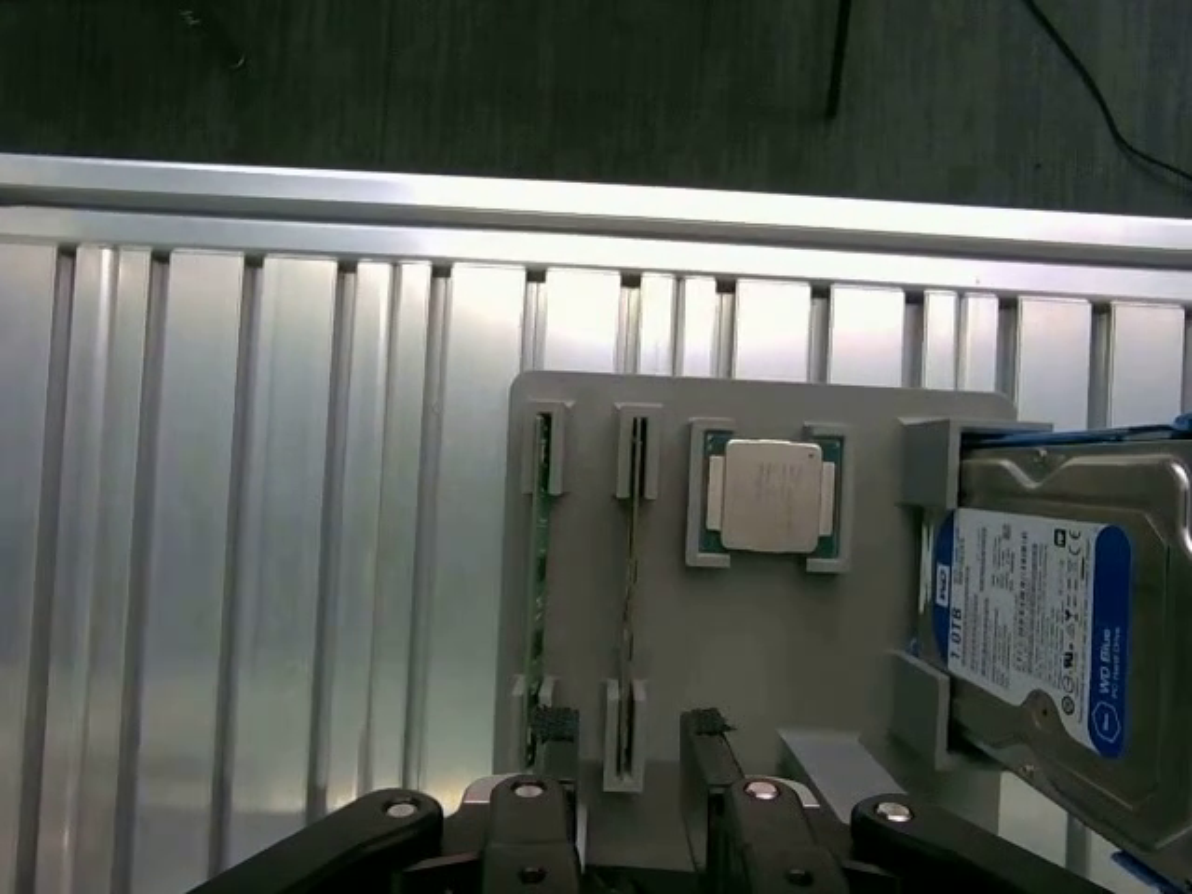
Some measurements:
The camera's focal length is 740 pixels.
Question: Suppose the hard drive at (1056, 595) and a cup placed at the exact middle of the image trade positions. Which way does the cup travel, right or left?
Answer: right

Question: If a laser dot intended for the square metal-capped processor at (772, 475) fell on the hard drive at (1056, 595), would the dot be off to the left or right of where it should be?
Answer: right

